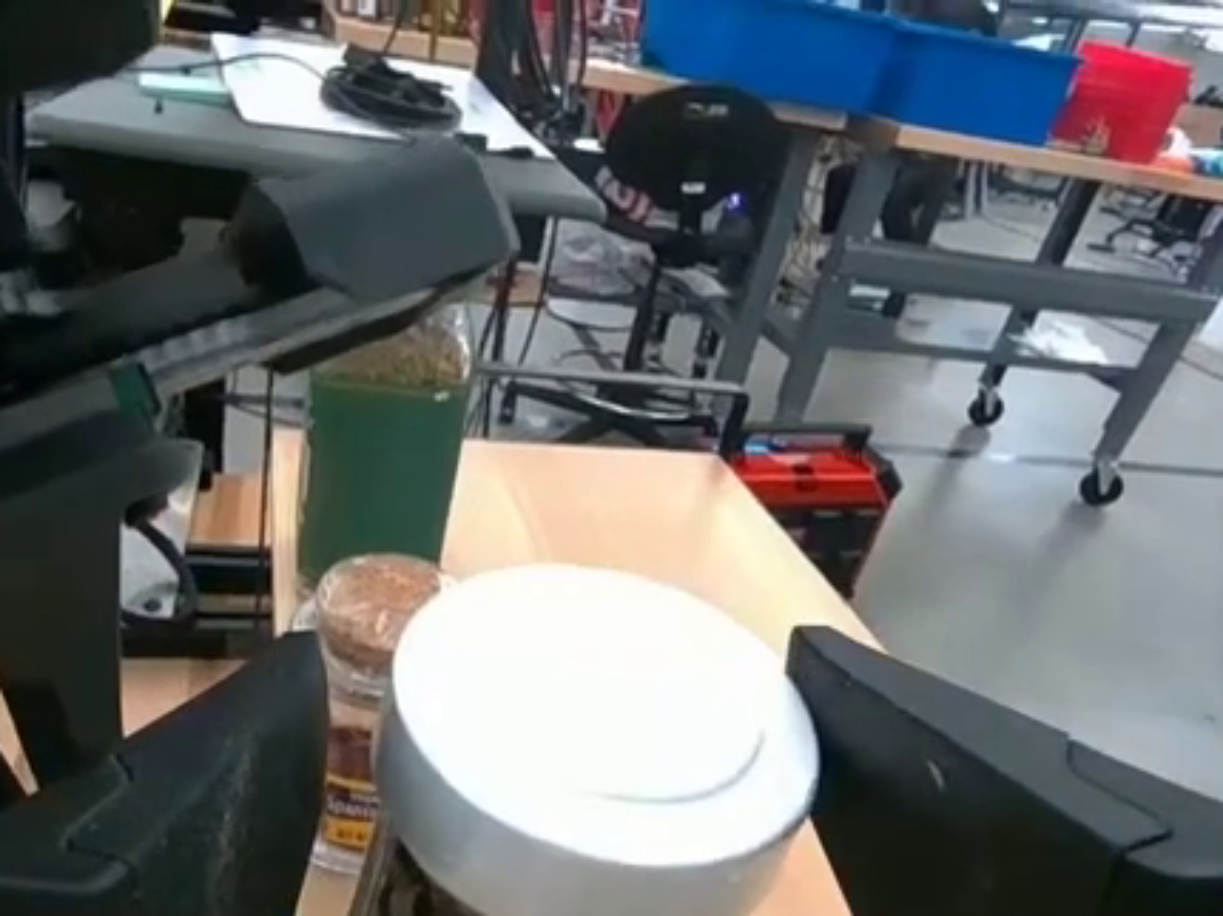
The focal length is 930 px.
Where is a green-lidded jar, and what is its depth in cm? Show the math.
Location: (388, 393)
Opposite edges: (305, 442), (457, 457)
Apparent size = √((457 − 305)² + (457 − 442)²) = 153 px
Actual size ≈ 4.2 cm
Distance from the camera = focal length × actual size / apparent size = 930 × 4.2 / 153 = 25.5 cm
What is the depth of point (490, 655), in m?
0.098
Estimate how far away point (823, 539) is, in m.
2.006
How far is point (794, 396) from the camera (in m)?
2.663
